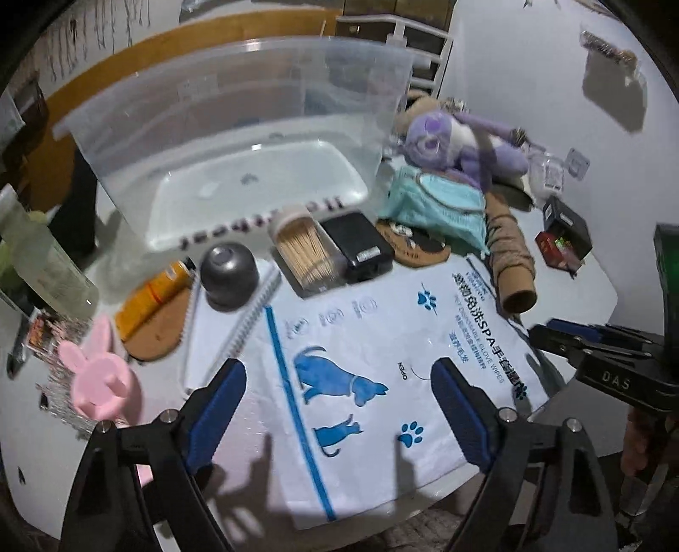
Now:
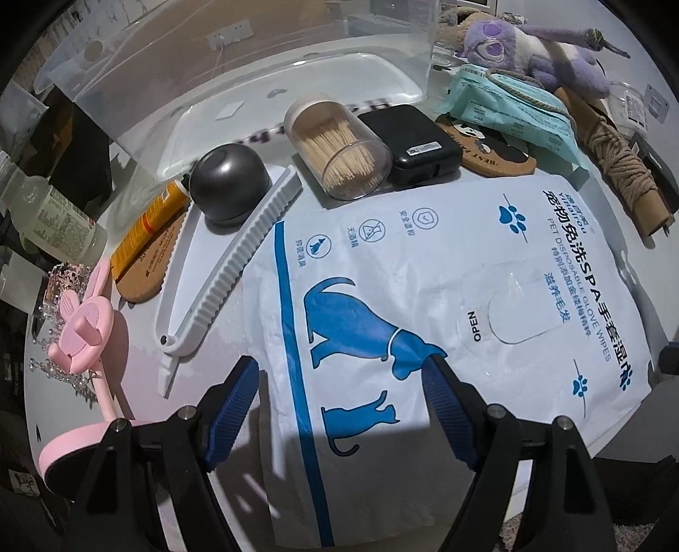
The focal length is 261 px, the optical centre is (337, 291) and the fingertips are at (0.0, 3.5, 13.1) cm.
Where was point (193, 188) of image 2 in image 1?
[204, 277]
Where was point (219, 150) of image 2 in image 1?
[225, 248]
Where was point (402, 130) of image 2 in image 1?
[352, 240]
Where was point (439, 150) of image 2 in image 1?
[378, 255]
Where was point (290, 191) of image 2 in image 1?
[275, 282]
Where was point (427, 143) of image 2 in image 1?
[370, 248]
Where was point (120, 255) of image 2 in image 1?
[127, 317]
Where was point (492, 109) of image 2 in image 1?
[420, 213]
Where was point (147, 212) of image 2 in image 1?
[152, 283]
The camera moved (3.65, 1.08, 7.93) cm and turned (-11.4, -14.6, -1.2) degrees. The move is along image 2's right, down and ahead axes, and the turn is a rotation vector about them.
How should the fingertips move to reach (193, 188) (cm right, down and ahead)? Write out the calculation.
Match in image 1: (204, 277)
Lens distortion: too large to triangulate
Depth by eye ~ 14.6 cm
Right of the camera ~ -9.7 cm
Down from the camera ~ -6.9 cm
Offset = (right, down, depth) - fingertips = (-9.7, -6.9, 14.6) - (0.0, 3.5, 13.1) = (-9.7, -10.4, 1.5) cm
Between the fingers? no
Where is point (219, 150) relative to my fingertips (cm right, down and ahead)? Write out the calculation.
Match in image 1: (225, 248)
Lens distortion: too large to triangulate
Depth by eye ~ 14.6 cm
Right of the camera ~ -8.0 cm
Down from the camera ~ -9.6 cm
Offset = (right, down, depth) - fingertips = (-8.0, -9.6, 14.6) - (0.0, 3.5, 13.1) = (-8.0, -13.1, 1.5) cm
Between the fingers? no
